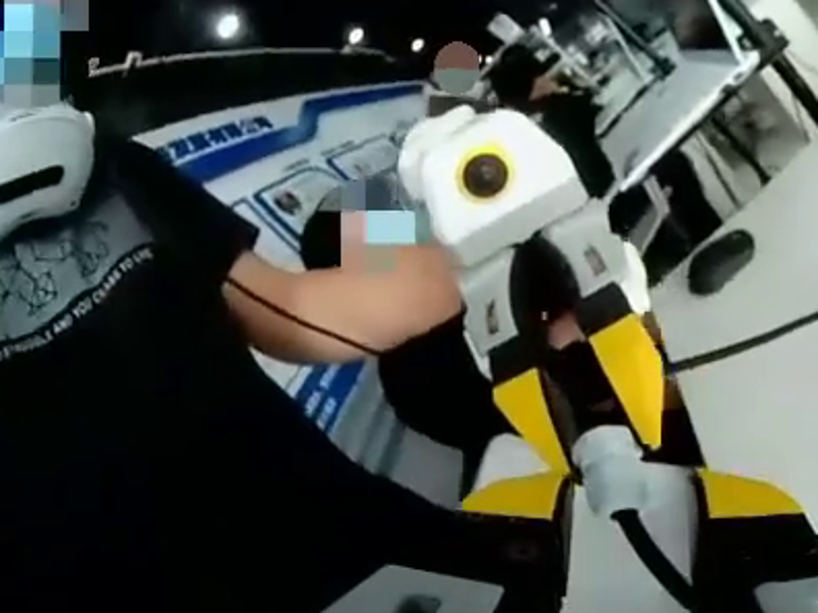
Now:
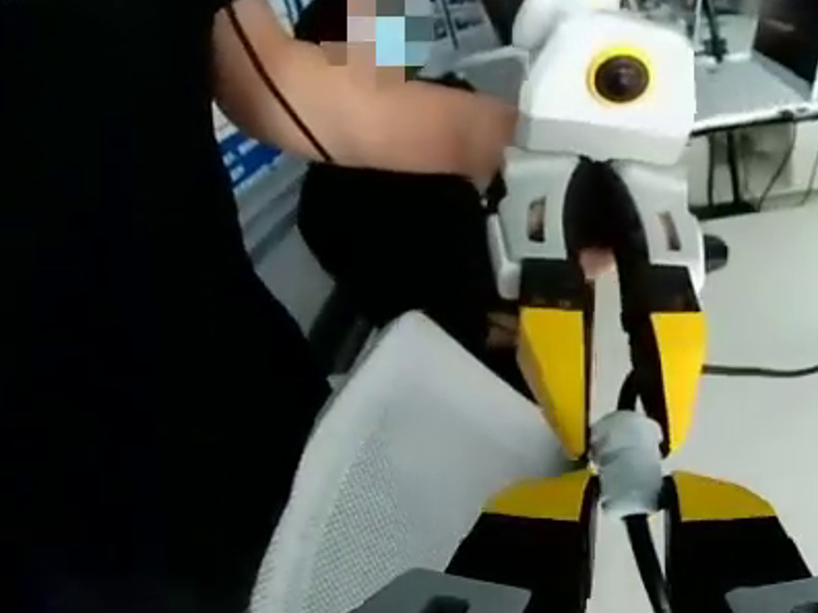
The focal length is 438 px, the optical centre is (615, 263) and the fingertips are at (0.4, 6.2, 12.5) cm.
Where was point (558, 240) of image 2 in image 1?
[509, 322]
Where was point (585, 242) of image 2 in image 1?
[538, 311]
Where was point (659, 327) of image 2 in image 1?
[598, 344]
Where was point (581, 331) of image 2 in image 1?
[538, 383]
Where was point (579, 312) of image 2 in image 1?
[533, 369]
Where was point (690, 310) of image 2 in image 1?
[623, 316]
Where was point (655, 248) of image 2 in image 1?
[585, 282]
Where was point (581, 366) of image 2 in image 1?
[545, 410]
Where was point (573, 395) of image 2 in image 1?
[545, 436]
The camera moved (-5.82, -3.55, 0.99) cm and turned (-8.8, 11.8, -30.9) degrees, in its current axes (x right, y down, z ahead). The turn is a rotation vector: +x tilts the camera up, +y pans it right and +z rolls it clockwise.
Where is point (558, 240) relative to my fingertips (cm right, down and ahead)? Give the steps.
Match in image 1: (509, 322)
Lens distortion: small
Without the rotation = (509, 322) rotated by (8.8, -11.8, 30.9) degrees = (412, 166)
Parallax in x = 412 - 558 = -146 px
Pixels from centre = 412 - 615 = -203 px
Depth = (focal length * move right - pixels from centre * move ahead) / parallax = (438 * (-5.82) - (-203) * 0.99) / (-146) = (-2549.16 - (-200.97)) / (-146) = -2348.19 / (-146) = 16.1 cm
Right of the camera = (x - centre x) * depth / focal length = (558 - 615) * 16.1 / 438 = -2.1 cm
Down from the camera = (y - centre y) * depth / focal length = (240 - 263) * 16.1 / 438 = -0.8 cm
Offset = (right, down, depth) - fingertips = (-2.1, -0.8, 16.1) - (0.4, 6.2, 12.5) = (-2.5, -7.0, 3.6) cm
Between the fingers? no
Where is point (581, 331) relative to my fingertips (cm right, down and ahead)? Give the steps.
Match in image 1: (538, 383)
Lens distortion: small
Without the rotation = (538, 383) rotated by (8.8, -11.8, 30.9) degrees = (410, 239)
Parallax in x = 410 - 581 = -171 px
Pixels from centre = 410 - 615 = -205 px
Depth = (focal length * move right - pixels from centre * move ahead) / parallax = (438 * (-5.82) - (-205) * 0.99) / (-171) = (-2549.16 - (-202.95)) / (-171) = -2346.21 / (-171) = 13.7 cm
Right of the camera = (x - centre x) * depth / focal length = (581 - 615) * 13.7 / 438 = -1.1 cm
Down from the camera = (y - centre y) * depth / focal length = (331 - 263) * 13.7 / 438 = 2.1 cm
Offset = (right, down, depth) - fingertips = (-1.1, 2.1, 13.7) - (0.4, 6.2, 12.5) = (-1.5, -4.1, 1.2) cm
Between the fingers? no
